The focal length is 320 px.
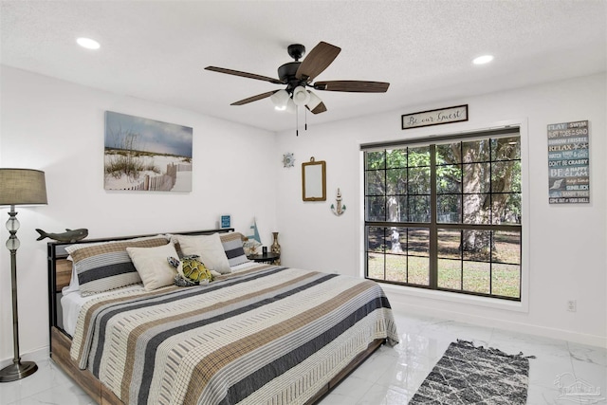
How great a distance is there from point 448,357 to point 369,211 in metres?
2.14

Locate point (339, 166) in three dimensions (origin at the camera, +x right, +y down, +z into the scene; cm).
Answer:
(50, -51, 455)

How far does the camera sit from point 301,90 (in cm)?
220

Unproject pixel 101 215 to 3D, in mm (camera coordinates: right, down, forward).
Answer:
(-2037, 134, 3230)

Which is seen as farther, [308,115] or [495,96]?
[308,115]

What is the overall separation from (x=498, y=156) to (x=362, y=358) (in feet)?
8.84

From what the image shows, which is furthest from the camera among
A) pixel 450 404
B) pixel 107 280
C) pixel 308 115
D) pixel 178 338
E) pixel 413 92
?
pixel 308 115

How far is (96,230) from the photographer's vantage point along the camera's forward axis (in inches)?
125

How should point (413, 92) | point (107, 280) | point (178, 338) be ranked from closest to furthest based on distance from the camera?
point (178, 338) → point (107, 280) → point (413, 92)

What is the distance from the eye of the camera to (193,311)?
214 cm

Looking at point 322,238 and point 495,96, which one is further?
point 322,238

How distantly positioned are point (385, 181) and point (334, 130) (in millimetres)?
1031

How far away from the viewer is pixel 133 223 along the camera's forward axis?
348 cm

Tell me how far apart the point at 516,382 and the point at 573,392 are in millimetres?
347

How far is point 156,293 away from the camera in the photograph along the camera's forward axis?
8.41ft

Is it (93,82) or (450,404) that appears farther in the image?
(93,82)

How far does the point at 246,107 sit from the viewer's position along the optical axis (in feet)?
12.8

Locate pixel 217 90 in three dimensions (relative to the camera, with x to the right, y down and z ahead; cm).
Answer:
(-88, -115, 329)

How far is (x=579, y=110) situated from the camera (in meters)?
3.03

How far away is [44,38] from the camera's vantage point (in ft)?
7.36

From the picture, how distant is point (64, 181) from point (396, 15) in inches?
123

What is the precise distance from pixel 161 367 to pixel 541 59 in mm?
3488

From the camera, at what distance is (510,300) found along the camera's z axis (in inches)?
138
